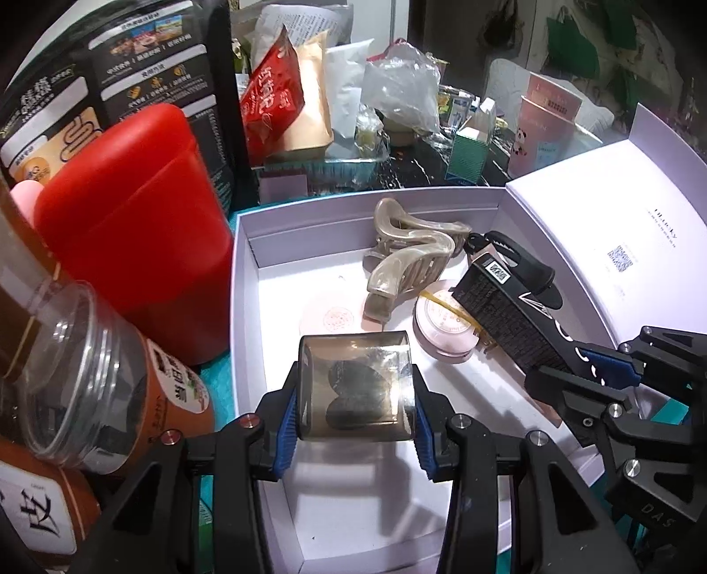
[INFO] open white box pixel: x=241, y=283
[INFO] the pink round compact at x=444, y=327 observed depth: 17 cm.
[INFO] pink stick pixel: Not in view.
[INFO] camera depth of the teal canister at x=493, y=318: Not in view.
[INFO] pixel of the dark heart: x=356, y=387
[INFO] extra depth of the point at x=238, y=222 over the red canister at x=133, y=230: 8 cm.
